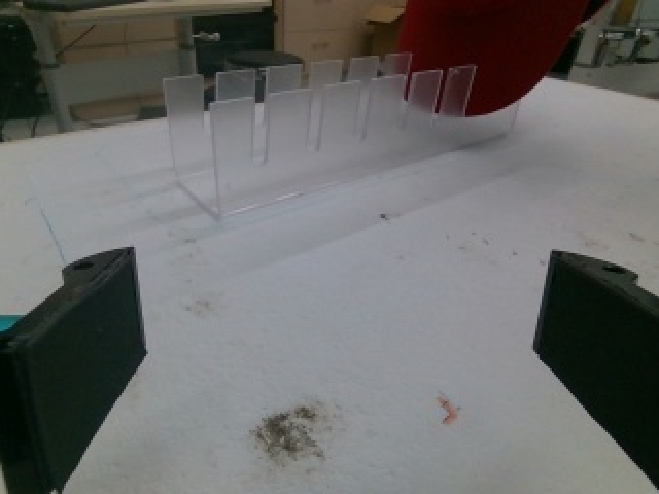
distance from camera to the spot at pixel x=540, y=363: 7.2 inches
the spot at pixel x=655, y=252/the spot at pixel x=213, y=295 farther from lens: the spot at pixel x=655, y=252
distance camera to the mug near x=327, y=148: mug not found
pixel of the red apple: red apple not visible
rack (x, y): x=322, y=124
